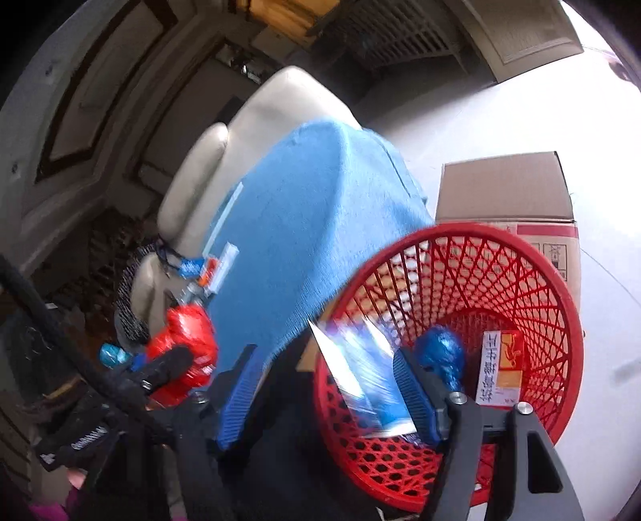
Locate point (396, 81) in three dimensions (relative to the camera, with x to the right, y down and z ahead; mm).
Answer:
(650, -1825, 1610)

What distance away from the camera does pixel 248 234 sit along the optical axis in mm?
458

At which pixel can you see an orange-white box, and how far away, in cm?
(501,369), 17.8 cm

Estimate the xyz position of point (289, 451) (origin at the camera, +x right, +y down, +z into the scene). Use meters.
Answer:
(-0.041, 0.199, 0.240)

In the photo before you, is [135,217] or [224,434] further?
[135,217]

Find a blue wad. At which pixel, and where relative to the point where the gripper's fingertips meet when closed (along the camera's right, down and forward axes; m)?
(441, 357), offset (0.120, 0.041, 0.099)

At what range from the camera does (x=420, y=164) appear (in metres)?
1.055

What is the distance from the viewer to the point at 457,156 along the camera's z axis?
2.917 feet

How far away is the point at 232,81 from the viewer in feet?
10.223

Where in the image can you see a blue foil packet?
(361, 377)

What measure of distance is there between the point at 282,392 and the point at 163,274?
3.395 ft

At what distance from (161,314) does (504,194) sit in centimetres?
139.8

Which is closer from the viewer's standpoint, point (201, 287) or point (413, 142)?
point (201, 287)

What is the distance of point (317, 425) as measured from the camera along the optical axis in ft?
0.847

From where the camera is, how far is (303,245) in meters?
0.271

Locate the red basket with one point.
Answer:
[561, 305]

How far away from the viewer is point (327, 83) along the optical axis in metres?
1.902

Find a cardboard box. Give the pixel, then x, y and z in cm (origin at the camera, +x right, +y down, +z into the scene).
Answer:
(505,188), at (26.5, -13.8, 27.0)

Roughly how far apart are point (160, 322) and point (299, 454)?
1207mm

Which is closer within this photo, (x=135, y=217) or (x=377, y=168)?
(x=377, y=168)

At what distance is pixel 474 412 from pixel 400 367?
0.159 ft

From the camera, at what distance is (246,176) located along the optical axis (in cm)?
79.7
